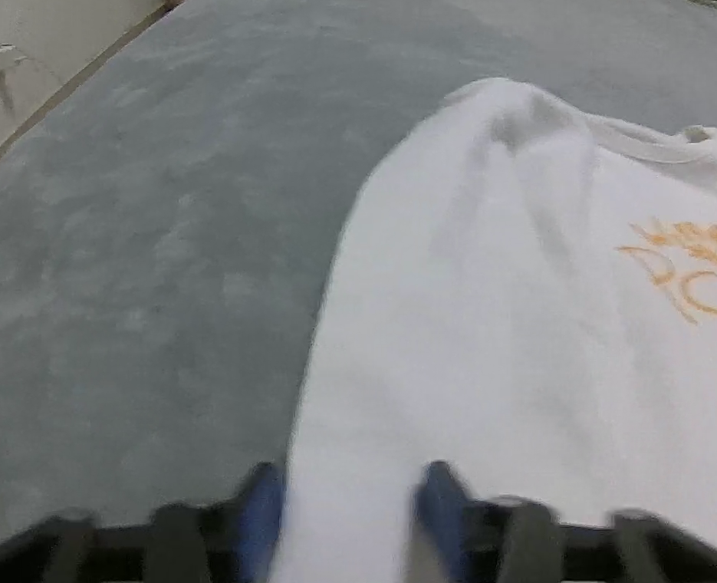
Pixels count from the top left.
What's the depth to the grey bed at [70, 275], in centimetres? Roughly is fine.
22 centimetres
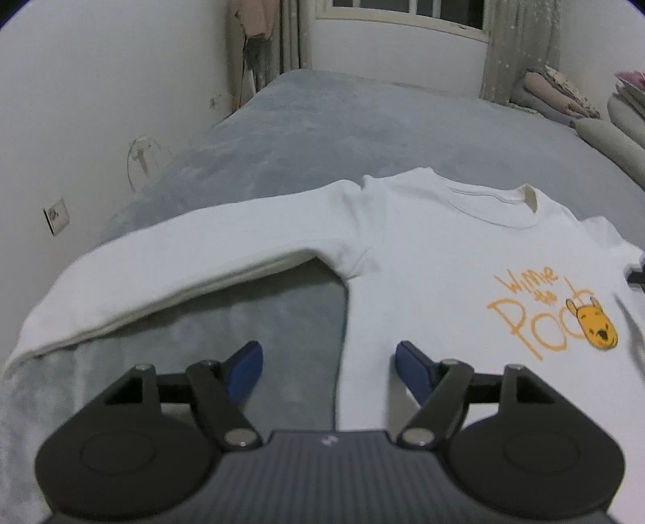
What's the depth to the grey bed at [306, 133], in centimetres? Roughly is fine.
43 centimetres
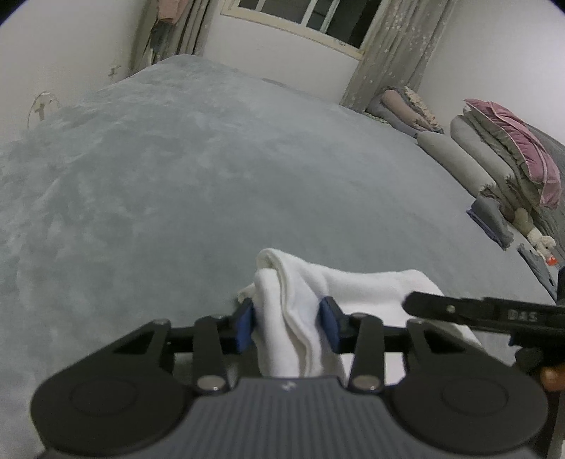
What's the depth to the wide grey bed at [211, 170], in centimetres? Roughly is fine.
28 centimetres
